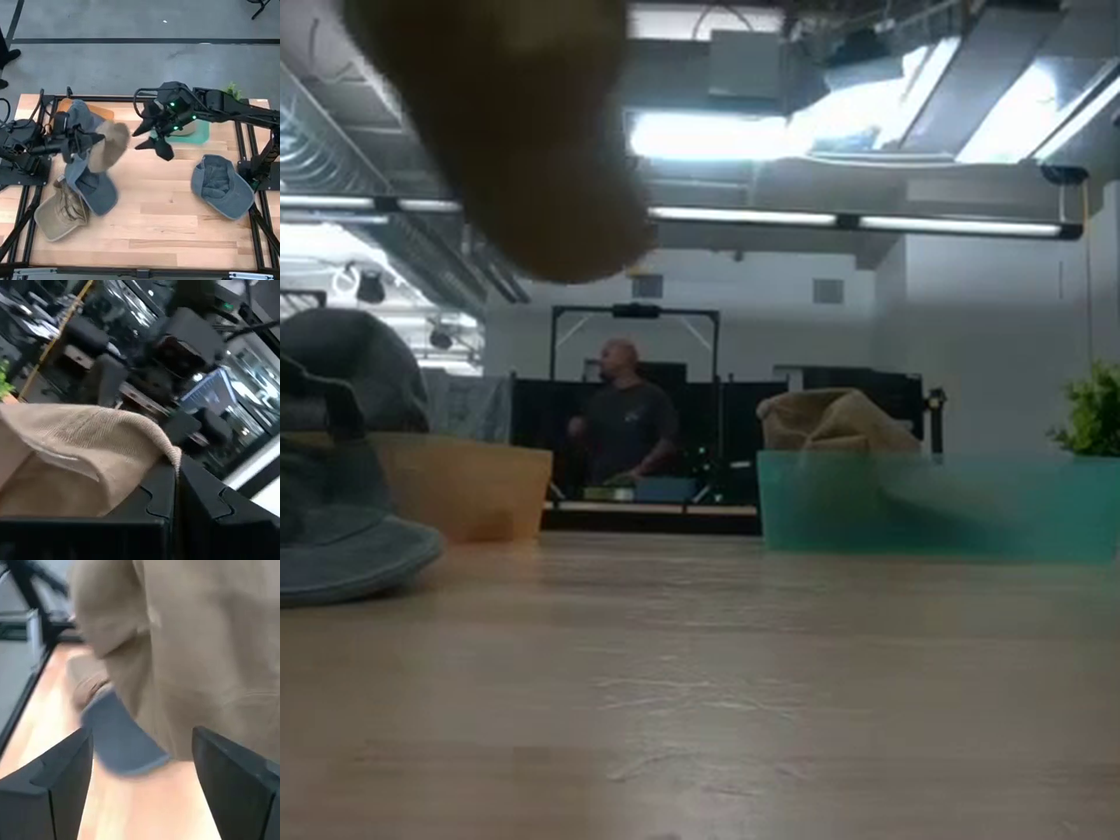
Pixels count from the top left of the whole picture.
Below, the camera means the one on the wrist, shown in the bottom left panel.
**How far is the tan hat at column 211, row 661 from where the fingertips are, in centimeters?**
5.3 cm

